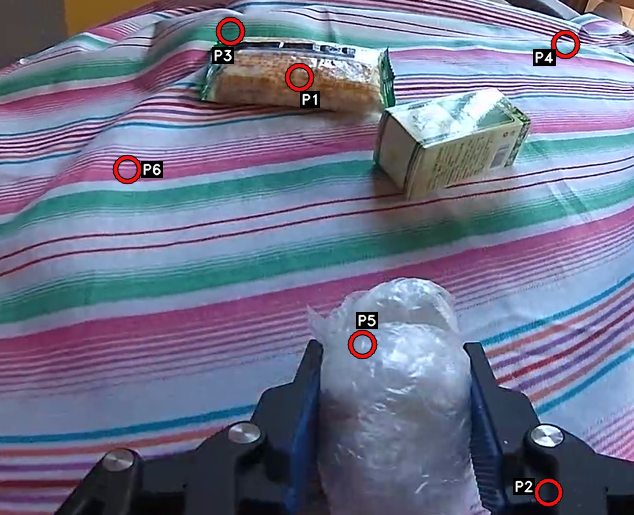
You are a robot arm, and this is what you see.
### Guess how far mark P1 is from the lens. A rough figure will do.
21 centimetres.

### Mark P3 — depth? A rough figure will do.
25 centimetres.

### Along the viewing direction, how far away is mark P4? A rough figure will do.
33 centimetres.

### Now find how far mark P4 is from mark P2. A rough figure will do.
42 centimetres.

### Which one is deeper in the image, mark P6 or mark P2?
Mark P6.

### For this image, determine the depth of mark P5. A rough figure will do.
10 centimetres.

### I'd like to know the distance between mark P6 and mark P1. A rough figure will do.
10 centimetres.

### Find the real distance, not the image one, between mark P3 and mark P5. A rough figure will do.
23 centimetres.

